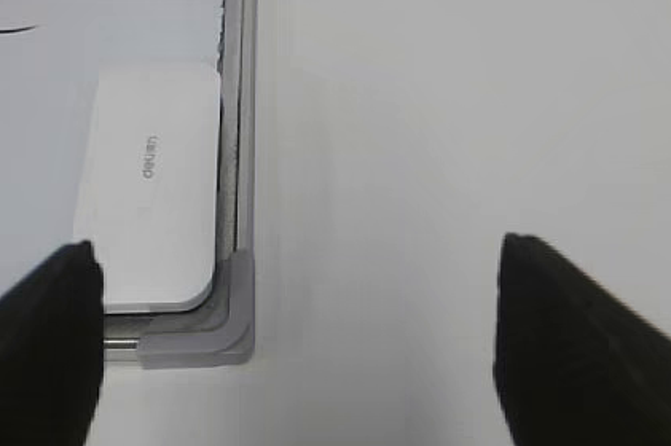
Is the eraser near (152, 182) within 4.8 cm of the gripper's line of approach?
No.
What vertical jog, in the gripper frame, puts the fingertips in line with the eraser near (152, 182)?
9.4 cm down.
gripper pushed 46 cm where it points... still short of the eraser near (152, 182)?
No.
